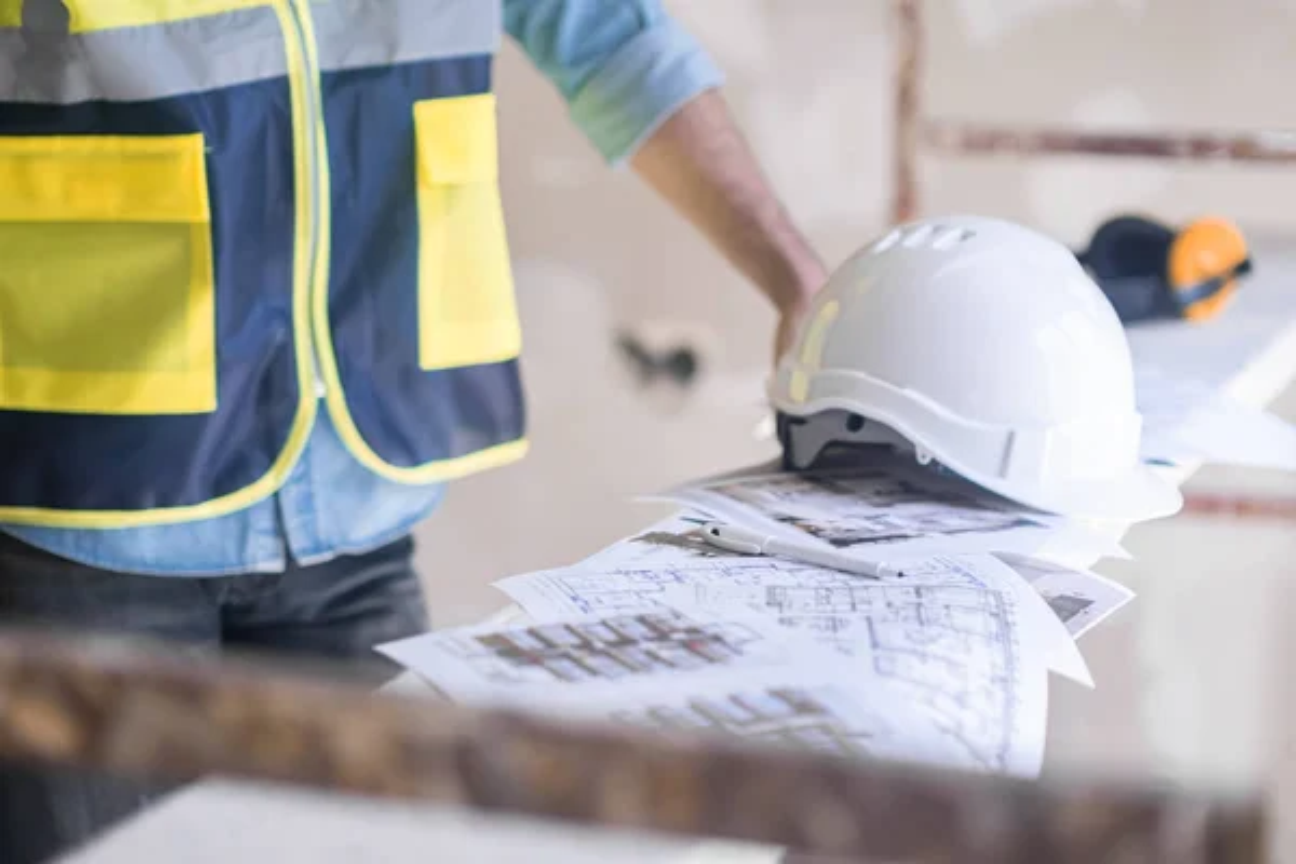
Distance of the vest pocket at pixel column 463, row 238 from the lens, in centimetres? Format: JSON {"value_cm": 170.8}
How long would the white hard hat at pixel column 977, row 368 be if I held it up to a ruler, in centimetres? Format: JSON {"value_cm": 28.0}
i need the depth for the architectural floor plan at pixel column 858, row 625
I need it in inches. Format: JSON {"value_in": 52.9}
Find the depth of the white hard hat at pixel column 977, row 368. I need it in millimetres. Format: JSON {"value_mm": 1579}
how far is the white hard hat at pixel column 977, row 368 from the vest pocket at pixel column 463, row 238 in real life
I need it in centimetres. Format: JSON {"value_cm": 39.0}
